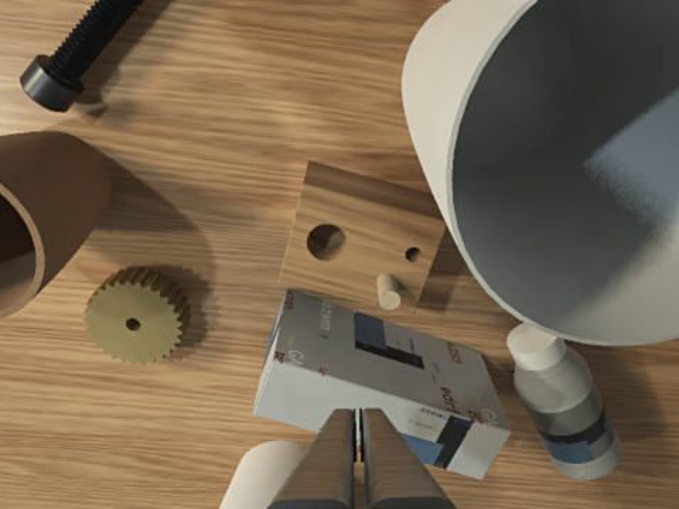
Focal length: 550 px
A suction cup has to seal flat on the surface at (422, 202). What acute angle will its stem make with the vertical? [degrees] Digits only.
90
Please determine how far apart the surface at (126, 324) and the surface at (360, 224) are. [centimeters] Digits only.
15.3
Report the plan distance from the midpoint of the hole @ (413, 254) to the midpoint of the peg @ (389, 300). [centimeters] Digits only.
2.0
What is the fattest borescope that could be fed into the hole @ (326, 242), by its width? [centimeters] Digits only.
2.0
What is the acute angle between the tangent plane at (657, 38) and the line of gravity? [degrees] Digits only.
2
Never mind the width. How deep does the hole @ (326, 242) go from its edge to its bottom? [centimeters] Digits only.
1.8
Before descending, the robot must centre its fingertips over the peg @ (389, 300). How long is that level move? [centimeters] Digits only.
3.0
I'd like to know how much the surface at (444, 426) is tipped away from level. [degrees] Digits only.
0
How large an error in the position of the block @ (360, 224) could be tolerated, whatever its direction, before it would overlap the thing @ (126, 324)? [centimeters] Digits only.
6.8
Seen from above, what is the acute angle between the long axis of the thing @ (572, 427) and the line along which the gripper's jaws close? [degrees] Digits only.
64
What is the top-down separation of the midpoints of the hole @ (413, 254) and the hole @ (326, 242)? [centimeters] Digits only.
4.3
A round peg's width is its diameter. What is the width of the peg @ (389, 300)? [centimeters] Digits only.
1.0
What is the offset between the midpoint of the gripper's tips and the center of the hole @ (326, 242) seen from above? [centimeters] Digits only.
1.2
